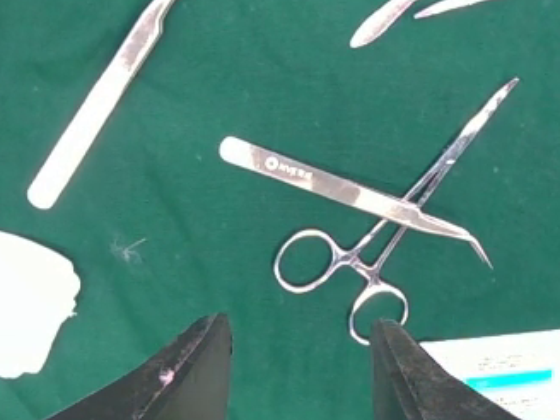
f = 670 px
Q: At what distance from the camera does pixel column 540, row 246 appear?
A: Somewhere near 28.6 centimeters.
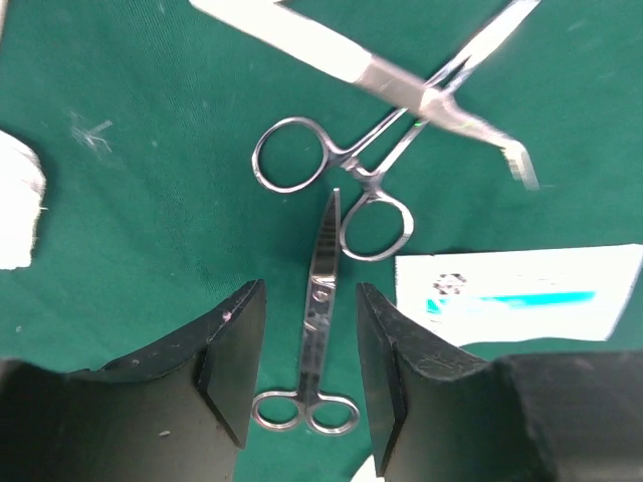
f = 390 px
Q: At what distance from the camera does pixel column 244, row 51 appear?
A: Somewhere near 12.1 centimeters.
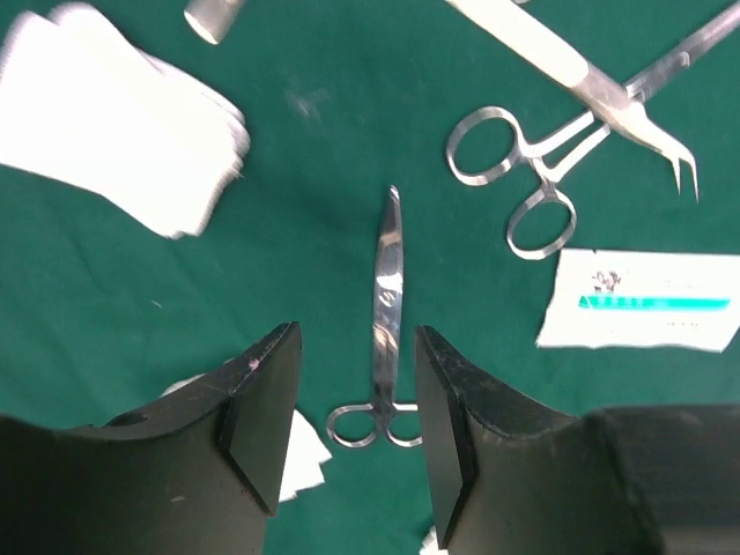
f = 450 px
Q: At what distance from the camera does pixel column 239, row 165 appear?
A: Somewhere near 16.7 centimeters.
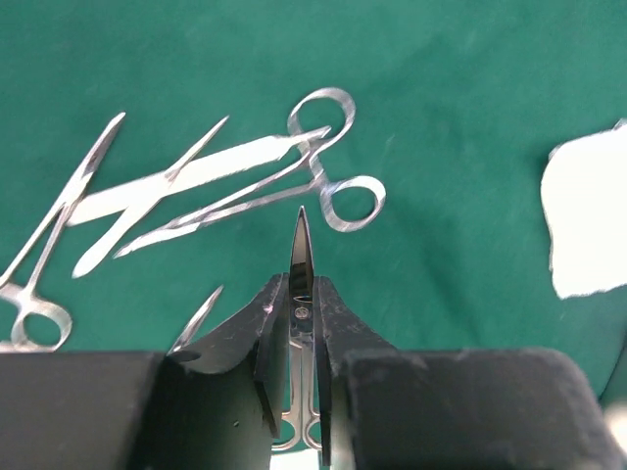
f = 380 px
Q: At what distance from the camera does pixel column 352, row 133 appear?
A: Somewhere near 17.6 centimeters.
